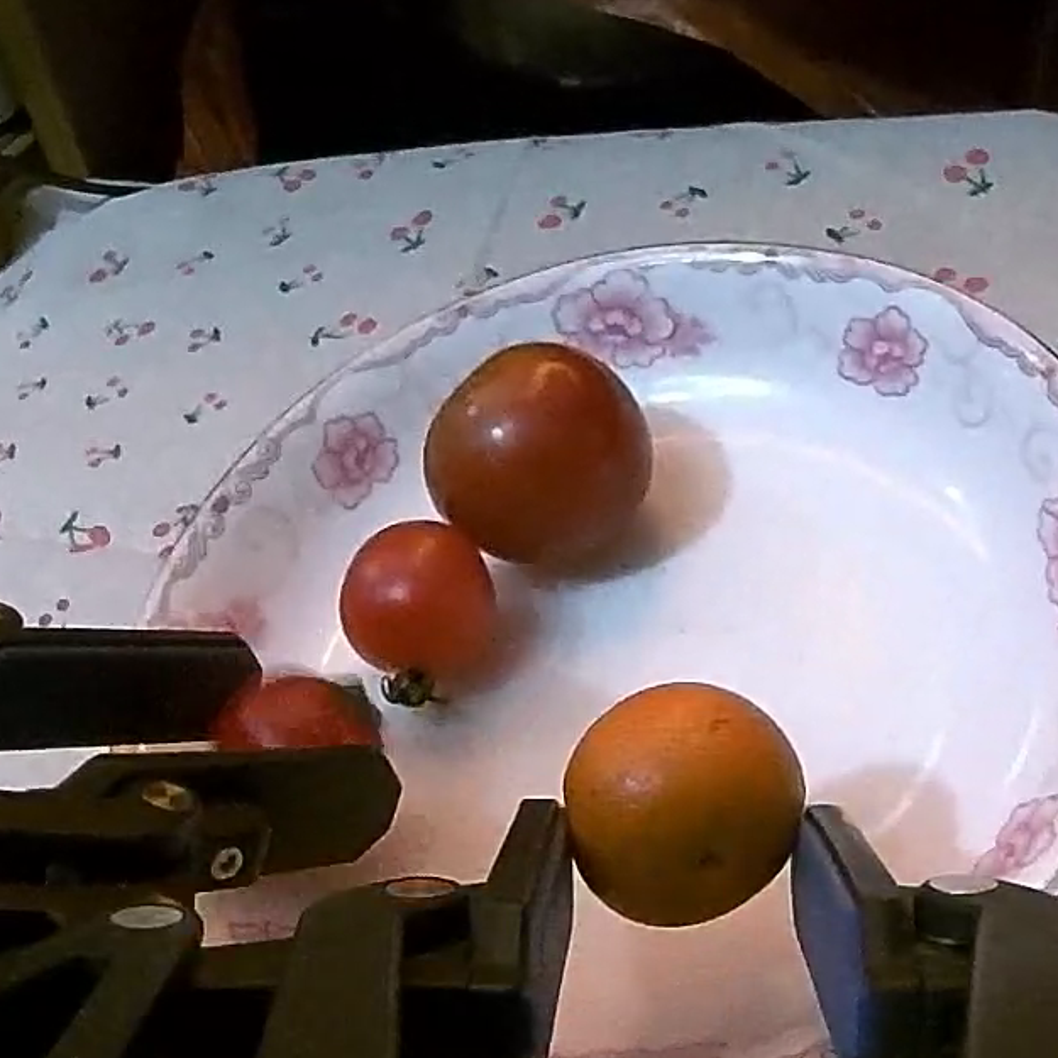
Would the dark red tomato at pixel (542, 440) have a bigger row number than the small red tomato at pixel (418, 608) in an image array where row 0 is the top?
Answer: No
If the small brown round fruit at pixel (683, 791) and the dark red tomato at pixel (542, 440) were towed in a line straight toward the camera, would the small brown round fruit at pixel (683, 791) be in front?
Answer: Yes
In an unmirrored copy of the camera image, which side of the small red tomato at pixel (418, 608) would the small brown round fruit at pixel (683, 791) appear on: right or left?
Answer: Right
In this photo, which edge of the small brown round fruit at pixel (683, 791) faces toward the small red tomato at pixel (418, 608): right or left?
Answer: Left
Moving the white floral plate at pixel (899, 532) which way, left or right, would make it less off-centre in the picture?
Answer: Left
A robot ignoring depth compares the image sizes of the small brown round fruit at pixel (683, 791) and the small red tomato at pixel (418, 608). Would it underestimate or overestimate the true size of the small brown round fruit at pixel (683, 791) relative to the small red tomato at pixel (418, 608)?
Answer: Overestimate
